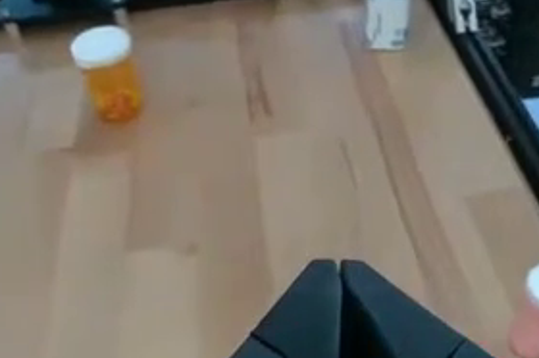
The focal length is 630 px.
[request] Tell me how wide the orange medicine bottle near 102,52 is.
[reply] About 1.5 inches
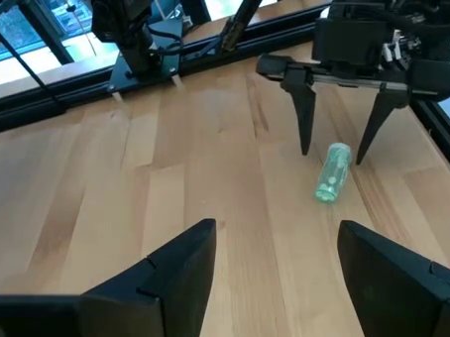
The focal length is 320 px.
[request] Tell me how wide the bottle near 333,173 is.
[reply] About 1.0 inches
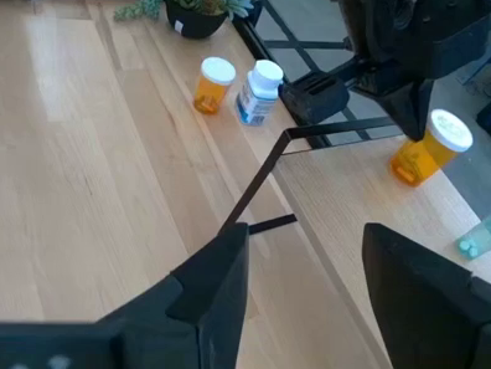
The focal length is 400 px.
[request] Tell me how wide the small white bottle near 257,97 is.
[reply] About 1.9 inches
